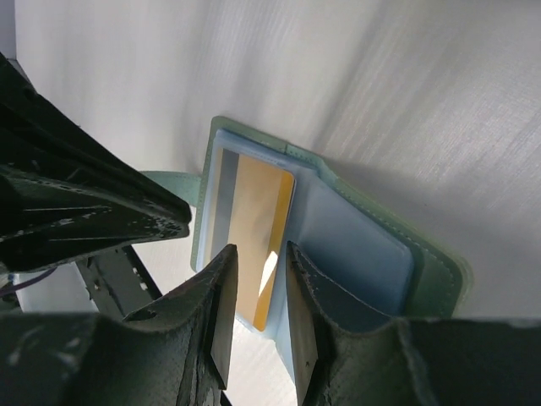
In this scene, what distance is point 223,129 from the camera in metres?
0.182

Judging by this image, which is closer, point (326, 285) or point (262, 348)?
point (326, 285)

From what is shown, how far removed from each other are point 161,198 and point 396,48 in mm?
114

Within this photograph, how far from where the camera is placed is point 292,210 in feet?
0.479

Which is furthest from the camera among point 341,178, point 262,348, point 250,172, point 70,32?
point 70,32

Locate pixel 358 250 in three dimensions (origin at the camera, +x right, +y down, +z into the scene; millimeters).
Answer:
(32, 16, 120)

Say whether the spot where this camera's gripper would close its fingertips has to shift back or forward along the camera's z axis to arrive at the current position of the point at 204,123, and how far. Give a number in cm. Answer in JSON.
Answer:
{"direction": "forward", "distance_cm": 5.0}

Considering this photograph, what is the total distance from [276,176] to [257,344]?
105 mm

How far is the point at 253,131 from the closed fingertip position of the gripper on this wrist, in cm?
6.2

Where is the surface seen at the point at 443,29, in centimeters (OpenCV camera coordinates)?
(5.6, -5.7, 10.5)

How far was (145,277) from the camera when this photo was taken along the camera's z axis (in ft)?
0.950

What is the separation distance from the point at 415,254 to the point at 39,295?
72.0cm

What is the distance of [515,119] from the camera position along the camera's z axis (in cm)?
9.6

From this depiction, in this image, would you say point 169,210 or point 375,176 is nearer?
point 375,176

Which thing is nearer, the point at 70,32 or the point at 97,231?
the point at 97,231

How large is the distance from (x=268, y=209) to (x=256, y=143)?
35 mm

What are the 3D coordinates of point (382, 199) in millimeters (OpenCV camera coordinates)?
(43, -3, 128)

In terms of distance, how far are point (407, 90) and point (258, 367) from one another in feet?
0.555

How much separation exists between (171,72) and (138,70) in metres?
0.047

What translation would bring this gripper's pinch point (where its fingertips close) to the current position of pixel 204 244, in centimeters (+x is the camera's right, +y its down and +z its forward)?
(-3.7, 0.4, 5.5)

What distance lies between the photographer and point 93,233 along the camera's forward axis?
0.153 m

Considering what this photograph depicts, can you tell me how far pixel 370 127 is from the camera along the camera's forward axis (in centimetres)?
12.7

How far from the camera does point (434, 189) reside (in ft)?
0.375

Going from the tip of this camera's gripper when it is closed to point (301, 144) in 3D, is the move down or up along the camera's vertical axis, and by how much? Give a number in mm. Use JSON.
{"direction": "up", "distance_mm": 48}

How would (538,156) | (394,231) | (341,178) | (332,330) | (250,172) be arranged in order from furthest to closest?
(250,172) > (341,178) > (394,231) > (538,156) > (332,330)

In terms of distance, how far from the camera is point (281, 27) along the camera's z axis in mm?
149

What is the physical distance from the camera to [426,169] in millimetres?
115
